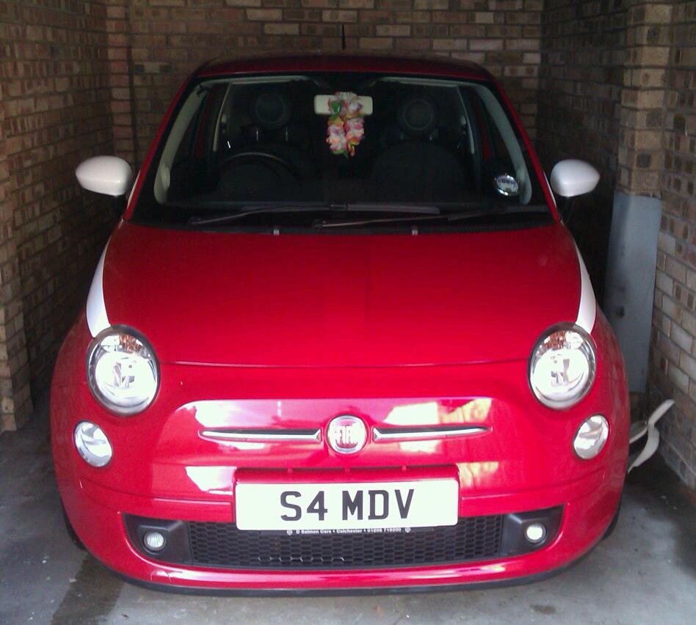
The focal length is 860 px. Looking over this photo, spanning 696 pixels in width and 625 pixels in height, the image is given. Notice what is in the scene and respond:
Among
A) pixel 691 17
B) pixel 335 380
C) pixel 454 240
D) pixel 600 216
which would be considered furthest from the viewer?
pixel 600 216

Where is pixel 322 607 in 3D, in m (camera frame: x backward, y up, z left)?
(-2.46, -0.84, 0.07)

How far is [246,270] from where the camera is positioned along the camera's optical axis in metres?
2.47

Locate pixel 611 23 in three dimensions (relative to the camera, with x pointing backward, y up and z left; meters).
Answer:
(-4.23, 1.42, -1.29)

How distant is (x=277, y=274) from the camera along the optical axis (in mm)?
2445

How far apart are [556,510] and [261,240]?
1.17m

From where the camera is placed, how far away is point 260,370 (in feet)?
6.81

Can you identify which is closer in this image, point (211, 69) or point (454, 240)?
point (454, 240)

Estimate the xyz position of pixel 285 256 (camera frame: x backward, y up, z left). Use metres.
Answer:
(-2.54, 0.17, 0.18)

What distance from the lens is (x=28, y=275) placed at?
392 centimetres

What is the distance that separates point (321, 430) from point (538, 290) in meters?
0.77

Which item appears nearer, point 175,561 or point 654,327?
point 175,561

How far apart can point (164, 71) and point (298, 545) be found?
456 centimetres

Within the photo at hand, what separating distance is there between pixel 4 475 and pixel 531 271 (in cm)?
210

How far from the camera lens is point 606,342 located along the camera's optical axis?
2.33 metres

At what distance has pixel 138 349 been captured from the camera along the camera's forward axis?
7.04 ft

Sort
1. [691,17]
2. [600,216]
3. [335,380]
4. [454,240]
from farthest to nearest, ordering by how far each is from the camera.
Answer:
1. [600,216]
2. [691,17]
3. [454,240]
4. [335,380]

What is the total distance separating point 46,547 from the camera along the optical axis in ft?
9.09

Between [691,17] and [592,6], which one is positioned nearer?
[691,17]

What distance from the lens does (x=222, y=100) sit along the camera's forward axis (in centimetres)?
340

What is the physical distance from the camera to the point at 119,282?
2.44 metres

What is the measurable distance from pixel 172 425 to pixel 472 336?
77 centimetres

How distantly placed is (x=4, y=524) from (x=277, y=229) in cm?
138
